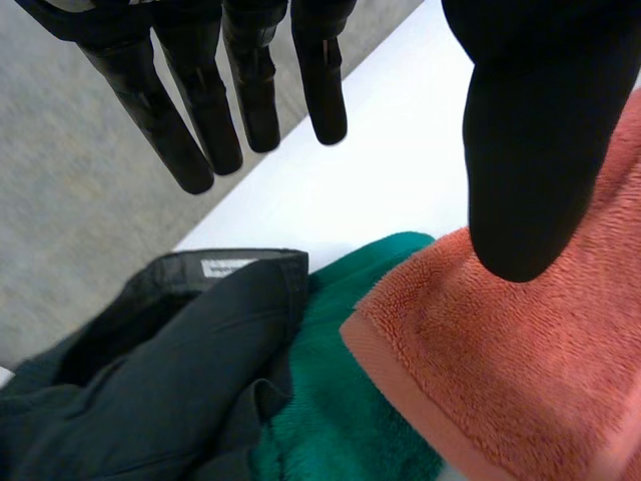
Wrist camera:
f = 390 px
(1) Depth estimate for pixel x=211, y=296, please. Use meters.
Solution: around 0.236 m
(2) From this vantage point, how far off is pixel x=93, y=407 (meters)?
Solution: around 0.202 m
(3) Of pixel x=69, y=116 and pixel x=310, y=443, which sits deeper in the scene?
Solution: pixel x=69, y=116
